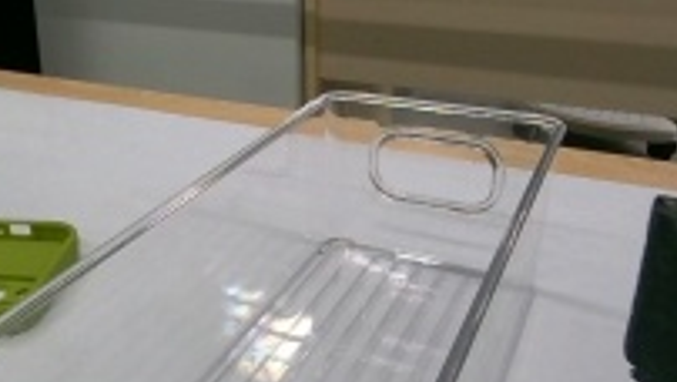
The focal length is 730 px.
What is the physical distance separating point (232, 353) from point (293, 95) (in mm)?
1404

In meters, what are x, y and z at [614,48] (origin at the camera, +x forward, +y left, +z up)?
(1.386, -0.488, 0.257)

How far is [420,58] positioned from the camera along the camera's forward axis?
1.531m

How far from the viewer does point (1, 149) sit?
0.447 meters

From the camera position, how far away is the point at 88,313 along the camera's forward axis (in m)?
0.189

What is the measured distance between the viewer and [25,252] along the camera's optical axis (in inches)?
12.79

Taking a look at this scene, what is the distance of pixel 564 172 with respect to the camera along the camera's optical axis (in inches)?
18.67

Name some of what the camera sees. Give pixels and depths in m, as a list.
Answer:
- tray [313, 350]: 0.269 m
- case [28, 256]: 0.321 m

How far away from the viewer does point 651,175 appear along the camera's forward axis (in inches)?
18.66

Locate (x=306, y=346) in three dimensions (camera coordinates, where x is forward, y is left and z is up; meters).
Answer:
(0.272, 0.013, -0.058)

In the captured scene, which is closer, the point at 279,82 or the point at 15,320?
the point at 15,320

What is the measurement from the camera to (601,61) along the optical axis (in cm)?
140.4

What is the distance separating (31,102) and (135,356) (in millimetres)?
387

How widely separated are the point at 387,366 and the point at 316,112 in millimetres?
105

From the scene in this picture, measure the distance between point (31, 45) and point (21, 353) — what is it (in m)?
1.571

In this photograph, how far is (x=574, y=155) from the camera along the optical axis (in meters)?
0.505

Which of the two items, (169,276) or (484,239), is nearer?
(169,276)

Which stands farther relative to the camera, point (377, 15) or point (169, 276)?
point (377, 15)
